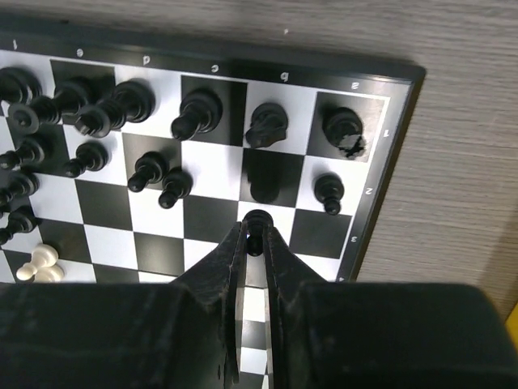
Sliding the white pawn at (44, 257) straight sideways in the image until it meets the black pawn at (151, 165), which direction would it travel: left or right?
Answer: Right.
Shifting the white pawn at (44, 257) which way, left or right in the camera view, would widen the horizontal gap between it and the black pawn at (151, 165)?
Answer: Left.
Swinging the camera right or left: which one points it more at the board at (110, 232)?
Answer: Left.
A graduated filter darkens the photo progressively toward its top edge. Which of the white pawn at (44, 257) or the black pawn at (151, 165) gets darkened more?
Answer: The black pawn.
